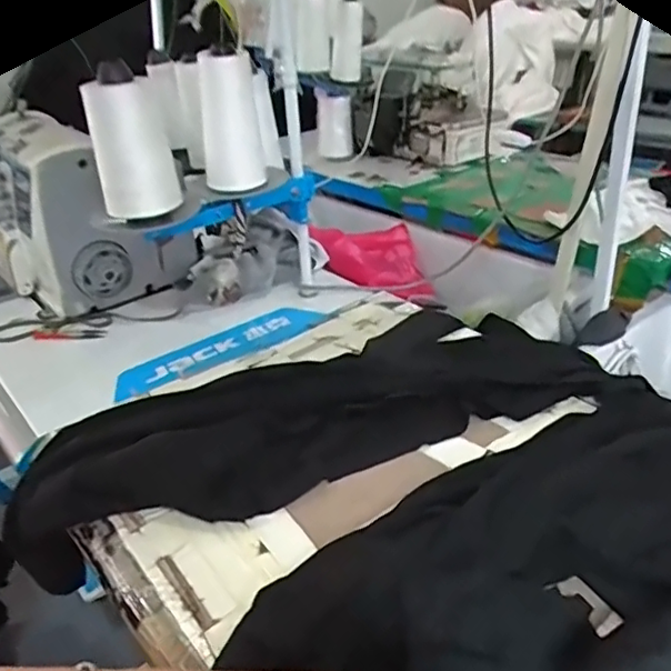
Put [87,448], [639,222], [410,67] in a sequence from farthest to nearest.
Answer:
[410,67]
[639,222]
[87,448]

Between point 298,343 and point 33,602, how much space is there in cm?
80.1

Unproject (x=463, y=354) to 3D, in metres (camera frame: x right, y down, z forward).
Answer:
(0.153, 0.023, 0.762)

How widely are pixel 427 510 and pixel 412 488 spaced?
2.19 inches

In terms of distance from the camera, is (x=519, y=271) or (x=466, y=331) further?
(x=519, y=271)

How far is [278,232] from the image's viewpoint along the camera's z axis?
3.418 feet

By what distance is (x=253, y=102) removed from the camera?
778 mm

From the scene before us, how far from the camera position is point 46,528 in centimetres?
59.5

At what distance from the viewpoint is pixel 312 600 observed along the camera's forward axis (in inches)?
18.28

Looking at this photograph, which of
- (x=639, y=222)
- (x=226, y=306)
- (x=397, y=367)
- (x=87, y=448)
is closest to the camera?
(x=87, y=448)

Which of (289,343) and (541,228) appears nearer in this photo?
(289,343)

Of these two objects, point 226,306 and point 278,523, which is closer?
point 278,523

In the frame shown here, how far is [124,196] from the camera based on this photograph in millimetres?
705

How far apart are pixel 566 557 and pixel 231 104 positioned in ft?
1.90

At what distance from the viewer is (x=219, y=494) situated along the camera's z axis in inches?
22.52

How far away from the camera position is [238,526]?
566 mm

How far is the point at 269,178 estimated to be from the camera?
0.81m

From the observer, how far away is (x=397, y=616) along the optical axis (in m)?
0.42

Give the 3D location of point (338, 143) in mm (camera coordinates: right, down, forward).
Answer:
(7, -472, 1574)

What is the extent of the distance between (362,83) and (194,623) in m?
1.31

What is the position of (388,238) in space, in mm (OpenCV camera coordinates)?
(109, -200, 1314)

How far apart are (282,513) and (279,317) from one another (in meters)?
0.38

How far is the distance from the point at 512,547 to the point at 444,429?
7.51 inches
